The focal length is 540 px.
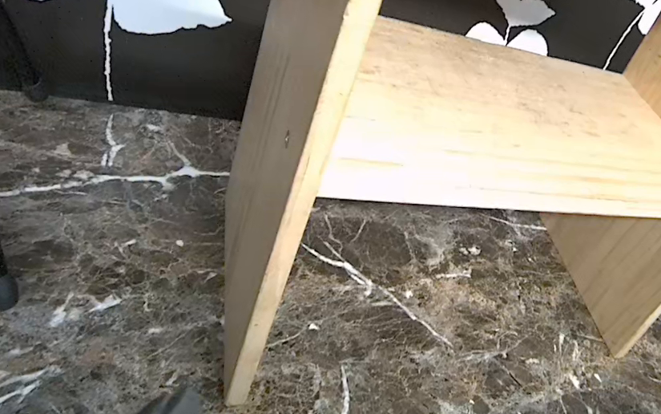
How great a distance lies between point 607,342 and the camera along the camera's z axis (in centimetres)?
55.7

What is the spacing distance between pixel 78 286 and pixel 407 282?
266 millimetres

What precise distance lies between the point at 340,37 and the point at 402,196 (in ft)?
0.36

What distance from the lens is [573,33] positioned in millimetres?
660

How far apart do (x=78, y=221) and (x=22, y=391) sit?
0.14 meters

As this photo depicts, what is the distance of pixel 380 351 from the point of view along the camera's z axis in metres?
0.50

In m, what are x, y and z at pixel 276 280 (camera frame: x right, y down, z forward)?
(-0.027, 0.038, 0.354)

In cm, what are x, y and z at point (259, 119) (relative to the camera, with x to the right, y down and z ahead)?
(-4.8, -6.3, 42.4)

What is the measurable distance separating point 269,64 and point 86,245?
0.687ft

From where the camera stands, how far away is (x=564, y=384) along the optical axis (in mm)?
512

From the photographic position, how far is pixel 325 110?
269 mm

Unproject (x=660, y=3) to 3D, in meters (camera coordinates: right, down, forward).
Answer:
(0.452, -0.260, 0.636)

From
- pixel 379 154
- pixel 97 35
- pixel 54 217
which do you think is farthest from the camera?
pixel 97 35

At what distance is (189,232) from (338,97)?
0.31m

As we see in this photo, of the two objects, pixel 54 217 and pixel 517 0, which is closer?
pixel 54 217

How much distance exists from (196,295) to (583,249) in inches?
15.72

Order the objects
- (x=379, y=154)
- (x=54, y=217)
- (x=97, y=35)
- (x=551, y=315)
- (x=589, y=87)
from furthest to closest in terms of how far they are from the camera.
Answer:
(x=97, y=35) > (x=551, y=315) > (x=54, y=217) > (x=589, y=87) > (x=379, y=154)

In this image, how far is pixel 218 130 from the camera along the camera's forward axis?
2.090 ft

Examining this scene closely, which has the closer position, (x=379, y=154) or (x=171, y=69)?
(x=379, y=154)

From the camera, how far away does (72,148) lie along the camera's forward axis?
573mm

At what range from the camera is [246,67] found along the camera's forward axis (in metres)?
0.65

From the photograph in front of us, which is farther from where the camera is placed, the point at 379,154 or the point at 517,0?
the point at 517,0

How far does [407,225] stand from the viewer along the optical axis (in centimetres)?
60.8
